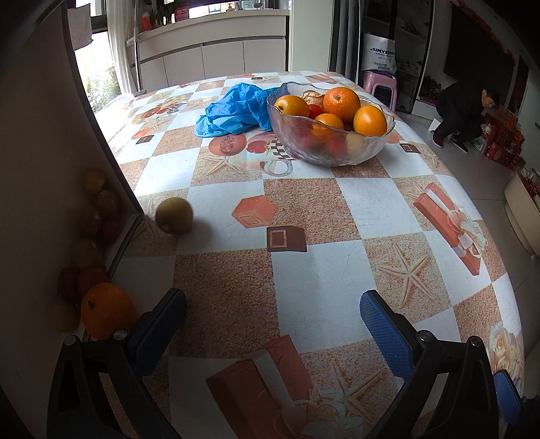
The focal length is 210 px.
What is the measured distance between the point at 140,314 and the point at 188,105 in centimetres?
35.3

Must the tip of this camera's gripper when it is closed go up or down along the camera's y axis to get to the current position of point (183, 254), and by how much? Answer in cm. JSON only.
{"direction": "up", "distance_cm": 1.9}

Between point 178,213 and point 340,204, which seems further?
point 340,204

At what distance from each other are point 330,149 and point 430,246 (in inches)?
4.61

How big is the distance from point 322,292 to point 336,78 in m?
0.522

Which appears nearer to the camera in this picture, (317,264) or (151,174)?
(317,264)

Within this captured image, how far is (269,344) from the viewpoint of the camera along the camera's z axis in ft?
0.334

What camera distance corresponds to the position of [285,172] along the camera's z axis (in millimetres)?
183

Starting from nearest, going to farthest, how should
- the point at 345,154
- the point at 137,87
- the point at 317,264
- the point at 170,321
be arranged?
the point at 170,321 < the point at 317,264 < the point at 345,154 < the point at 137,87

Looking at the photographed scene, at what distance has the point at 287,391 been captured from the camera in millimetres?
86

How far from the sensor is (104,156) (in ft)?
0.348

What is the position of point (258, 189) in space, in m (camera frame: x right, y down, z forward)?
(-0.012, -0.034, 0.169)

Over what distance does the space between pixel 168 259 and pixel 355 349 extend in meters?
0.132

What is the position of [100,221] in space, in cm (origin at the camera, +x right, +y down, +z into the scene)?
(-13.3, -0.8, 12.0)

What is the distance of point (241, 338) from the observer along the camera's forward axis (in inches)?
4.06

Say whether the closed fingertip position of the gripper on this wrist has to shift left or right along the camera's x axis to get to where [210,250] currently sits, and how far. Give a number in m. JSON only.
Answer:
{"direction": "left", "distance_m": 0.041}

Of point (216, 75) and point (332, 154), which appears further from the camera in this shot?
point (216, 75)

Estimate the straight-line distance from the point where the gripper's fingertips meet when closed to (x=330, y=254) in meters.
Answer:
0.044

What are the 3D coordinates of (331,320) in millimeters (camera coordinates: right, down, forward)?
(34, 52, 109)

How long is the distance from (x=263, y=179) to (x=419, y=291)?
15.4 cm

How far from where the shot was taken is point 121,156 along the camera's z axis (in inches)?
8.60

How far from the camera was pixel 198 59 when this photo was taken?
101.9cm

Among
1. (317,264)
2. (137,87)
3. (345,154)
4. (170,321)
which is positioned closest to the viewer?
(170,321)

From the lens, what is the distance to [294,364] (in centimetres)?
9.5

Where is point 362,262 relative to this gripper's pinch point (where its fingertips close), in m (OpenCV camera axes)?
(0.061, -0.014, 0.000)

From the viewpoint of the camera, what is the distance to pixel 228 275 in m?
0.125

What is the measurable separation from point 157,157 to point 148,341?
0.208 m
